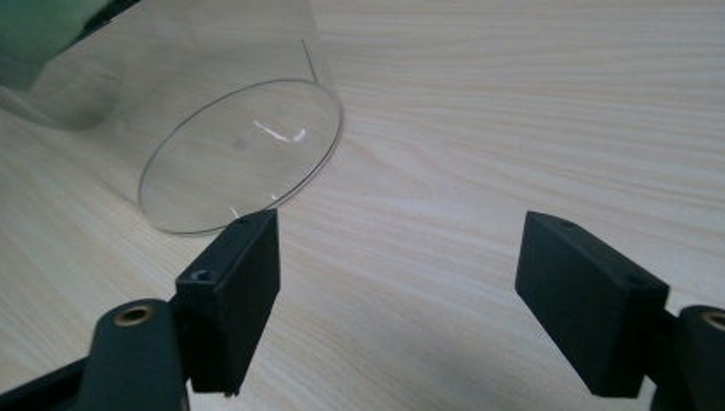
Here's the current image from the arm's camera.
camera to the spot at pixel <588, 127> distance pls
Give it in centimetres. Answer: 17.8 cm.
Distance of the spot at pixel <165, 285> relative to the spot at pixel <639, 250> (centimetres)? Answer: 20.6 cm.
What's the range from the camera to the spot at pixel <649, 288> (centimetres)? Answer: 6.4 cm.
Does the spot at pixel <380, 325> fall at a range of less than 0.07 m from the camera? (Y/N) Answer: N.
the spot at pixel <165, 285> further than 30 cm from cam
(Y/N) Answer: N.
